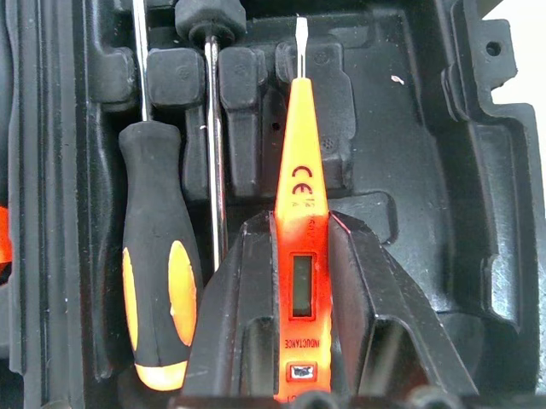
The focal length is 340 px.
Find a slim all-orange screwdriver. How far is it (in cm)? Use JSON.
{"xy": [302, 204], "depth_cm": 9.2}
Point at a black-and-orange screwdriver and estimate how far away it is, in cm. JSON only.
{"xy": [162, 270], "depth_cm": 10.0}
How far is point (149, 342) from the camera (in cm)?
9.8
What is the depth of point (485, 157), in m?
0.105
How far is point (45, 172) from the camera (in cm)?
10.1
